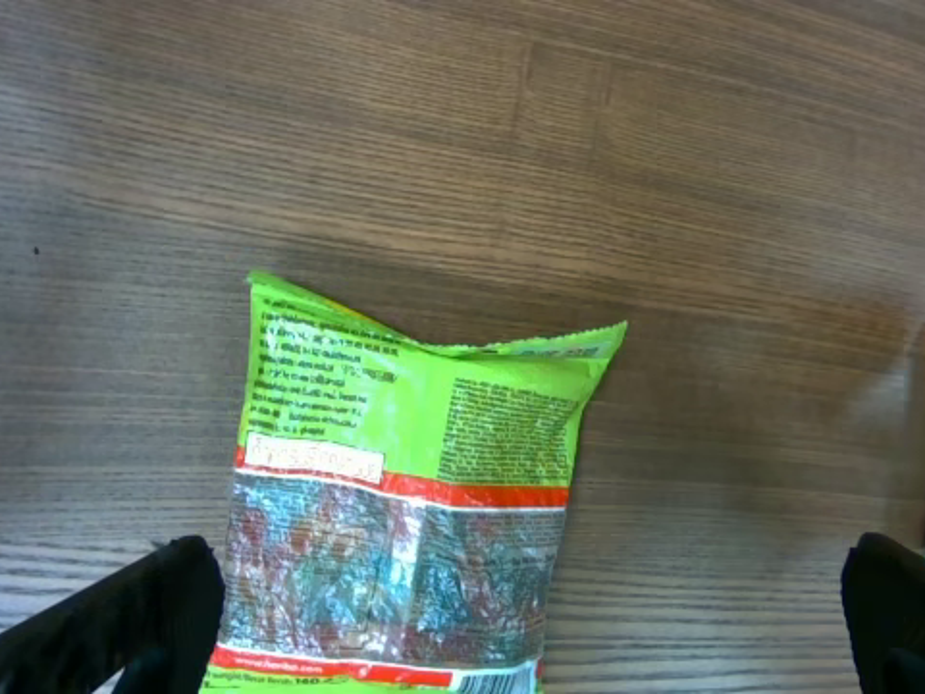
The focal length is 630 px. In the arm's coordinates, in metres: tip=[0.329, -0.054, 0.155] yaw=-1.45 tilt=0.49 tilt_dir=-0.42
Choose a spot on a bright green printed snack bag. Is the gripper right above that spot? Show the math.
Bright green printed snack bag: pixel (407, 436)
Where the gripper would land: (430, 426)
Offset right in the picture ~ -0.009 m
Offset up in the picture ~ -0.004 m
Picture right, in the arm's axes = (cos(yaw), sin(yaw)) = (cos(-1.45), sin(-1.45)) = (0.121, -0.993)
Picture up, in the arm's axes = (-sin(yaw), cos(yaw)) = (0.993, 0.121)
Move = offset right * picture right + offset up * picture up = -0.009 * (0.121, -0.993) + (-0.004) * (0.993, 0.121) = (-0.005, 0.008) m
Goal = tip + move = (0.329, -0.054) + (-0.005, 0.008) = (0.324, -0.046) m
Distance to move = sqrt((-0.005)**2 + 0.008**2) = 0.009 m
Lined up (within 0.02 m)? 0.009 < 0.02, so yes
